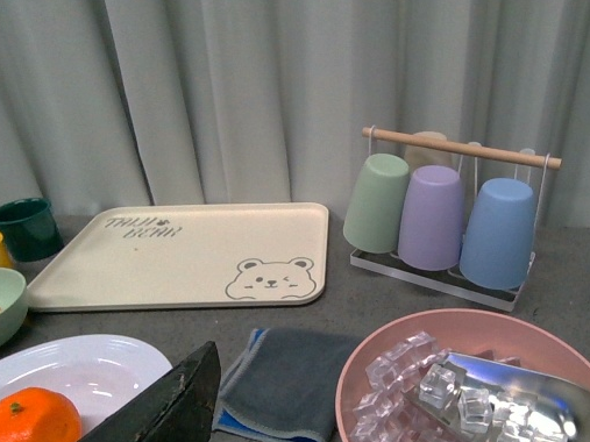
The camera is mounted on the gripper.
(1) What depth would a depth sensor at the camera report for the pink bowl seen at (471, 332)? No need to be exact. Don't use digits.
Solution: forty-one centimetres
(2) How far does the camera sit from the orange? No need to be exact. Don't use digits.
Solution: thirty-six centimetres
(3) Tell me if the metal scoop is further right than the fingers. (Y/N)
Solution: Y
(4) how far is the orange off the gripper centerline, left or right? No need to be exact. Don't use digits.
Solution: left by twenty-six centimetres
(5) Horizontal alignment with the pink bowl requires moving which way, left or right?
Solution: right
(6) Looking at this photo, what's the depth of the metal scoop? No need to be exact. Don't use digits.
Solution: thirty-two centimetres
